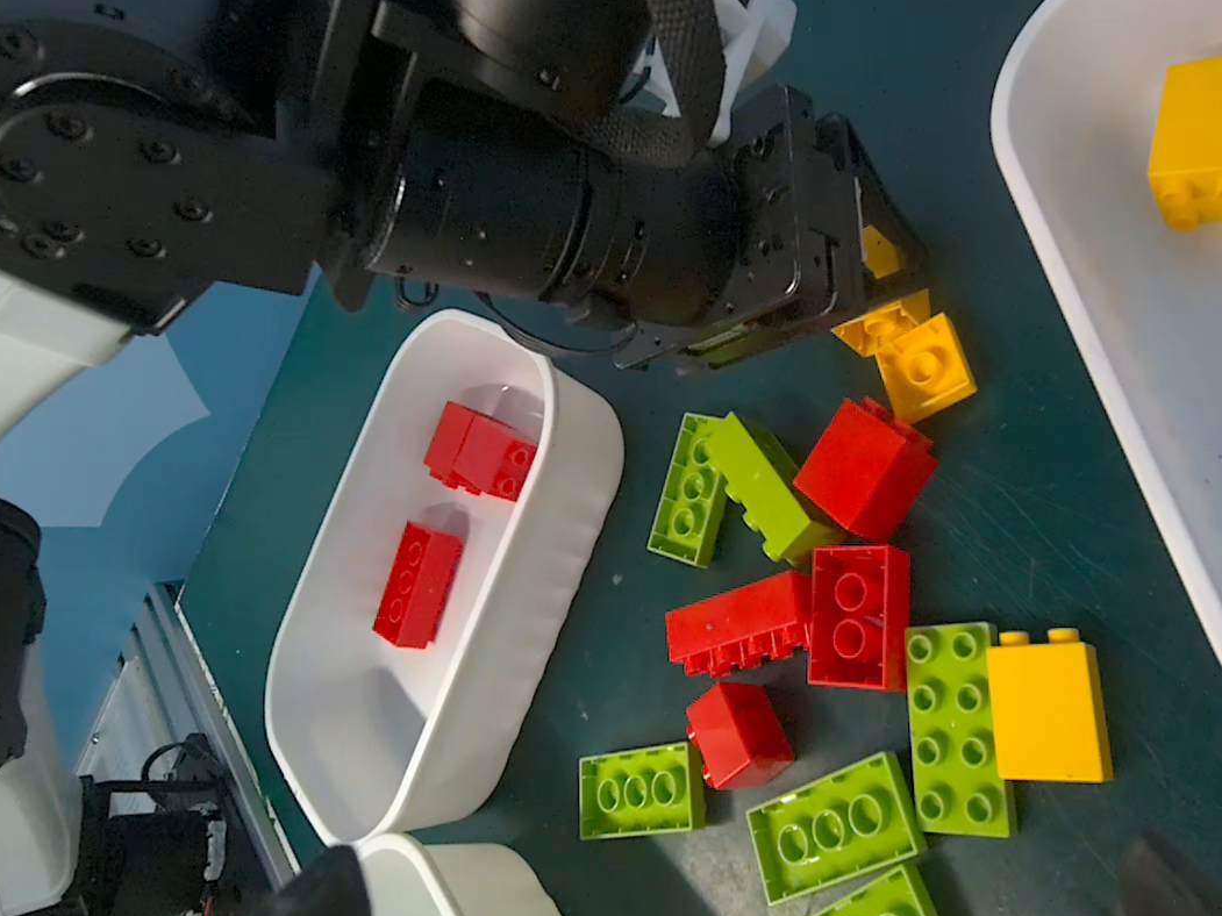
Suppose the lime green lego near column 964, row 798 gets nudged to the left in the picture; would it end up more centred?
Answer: yes
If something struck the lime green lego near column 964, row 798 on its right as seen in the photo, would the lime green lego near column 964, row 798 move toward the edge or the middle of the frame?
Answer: the middle
